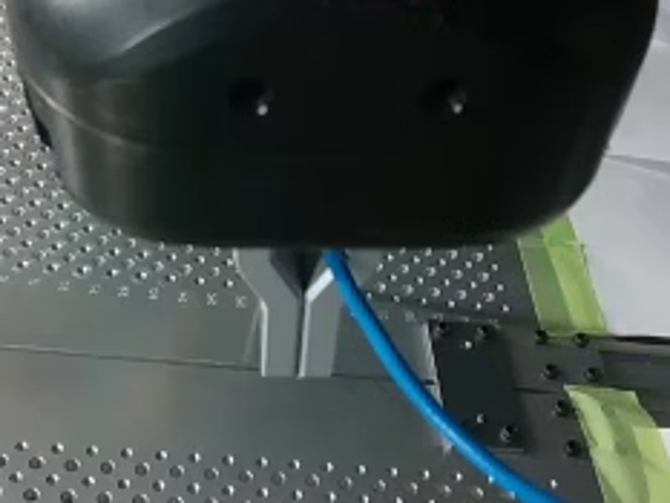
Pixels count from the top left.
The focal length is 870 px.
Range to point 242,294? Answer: I'd say 595 mm.
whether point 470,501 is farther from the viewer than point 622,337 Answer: no
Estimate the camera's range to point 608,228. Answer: I'd estimate 733 mm.
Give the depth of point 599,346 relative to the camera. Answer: Approximately 639 mm.
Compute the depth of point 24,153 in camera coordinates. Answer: 643 mm or so.
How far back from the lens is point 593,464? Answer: Roughly 564 mm.
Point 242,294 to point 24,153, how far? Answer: approx 205 mm
